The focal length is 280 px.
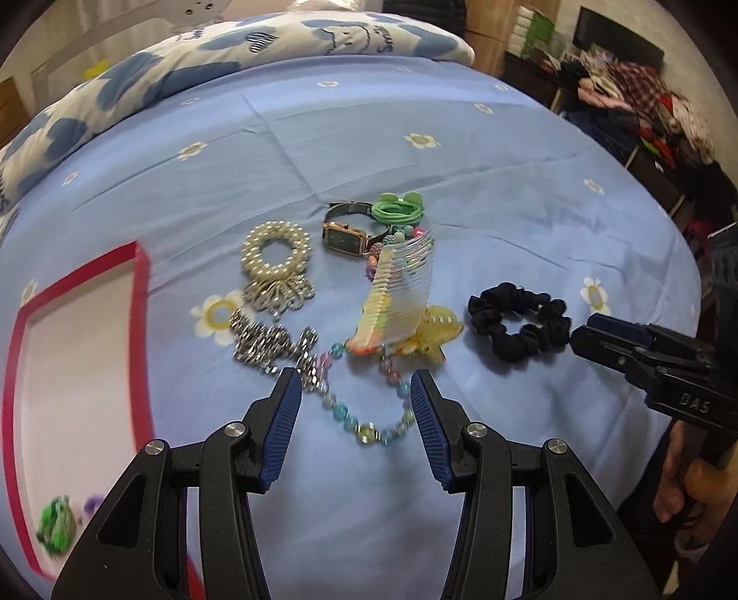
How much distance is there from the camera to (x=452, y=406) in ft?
0.295

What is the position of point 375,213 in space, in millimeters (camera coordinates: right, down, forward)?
(17, -77, 235)

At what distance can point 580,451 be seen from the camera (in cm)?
13.2

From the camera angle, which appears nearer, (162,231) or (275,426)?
(275,426)

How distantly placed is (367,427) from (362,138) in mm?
344

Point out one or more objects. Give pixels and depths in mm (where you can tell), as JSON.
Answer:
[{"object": "silver chain bracelet", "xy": [265, 344]}, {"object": "pearl scrunchie", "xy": [276, 252], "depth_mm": 224}, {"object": "comb", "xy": [399, 291], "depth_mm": 150}, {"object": "green hair tie", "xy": [398, 210]}, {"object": "red-rimmed tray", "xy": [83, 286]}, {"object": "pastel bead necklace", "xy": [365, 432]}]

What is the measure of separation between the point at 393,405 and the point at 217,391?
0.362 ft

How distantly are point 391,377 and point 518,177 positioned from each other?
333 millimetres

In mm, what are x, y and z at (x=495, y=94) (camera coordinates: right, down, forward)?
(395, -595, 573)

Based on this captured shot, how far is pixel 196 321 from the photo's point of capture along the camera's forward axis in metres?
0.186

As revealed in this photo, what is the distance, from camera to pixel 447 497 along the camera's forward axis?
12.6 cm

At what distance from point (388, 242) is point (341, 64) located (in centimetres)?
71.8

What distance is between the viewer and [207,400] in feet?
0.510

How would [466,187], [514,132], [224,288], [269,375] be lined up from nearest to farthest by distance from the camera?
[269,375] < [224,288] < [466,187] < [514,132]

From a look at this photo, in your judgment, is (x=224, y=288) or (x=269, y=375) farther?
(x=224, y=288)

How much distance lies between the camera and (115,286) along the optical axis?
0.648 ft

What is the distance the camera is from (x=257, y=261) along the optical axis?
206mm

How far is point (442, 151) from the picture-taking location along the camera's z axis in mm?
333
